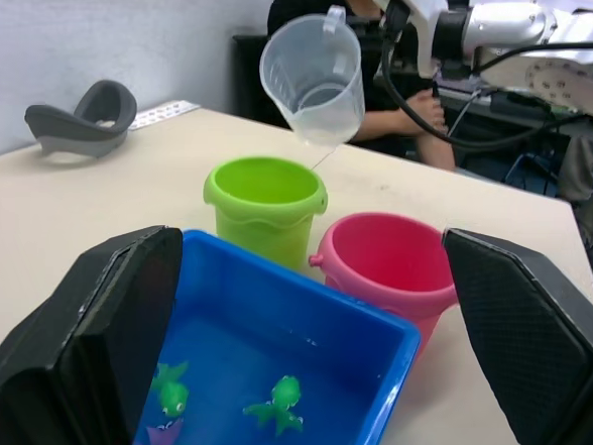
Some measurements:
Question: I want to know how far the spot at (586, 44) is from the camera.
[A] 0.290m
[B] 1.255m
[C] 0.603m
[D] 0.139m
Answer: [A] 0.290m

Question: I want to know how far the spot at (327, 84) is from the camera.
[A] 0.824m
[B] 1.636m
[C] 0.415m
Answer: [C] 0.415m

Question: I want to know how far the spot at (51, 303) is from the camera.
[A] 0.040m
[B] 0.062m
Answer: [B] 0.062m

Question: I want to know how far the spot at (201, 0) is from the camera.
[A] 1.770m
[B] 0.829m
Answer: [B] 0.829m

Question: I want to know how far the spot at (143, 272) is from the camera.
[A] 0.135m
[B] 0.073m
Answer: [B] 0.073m

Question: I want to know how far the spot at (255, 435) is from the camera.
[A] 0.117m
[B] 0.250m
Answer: [B] 0.250m

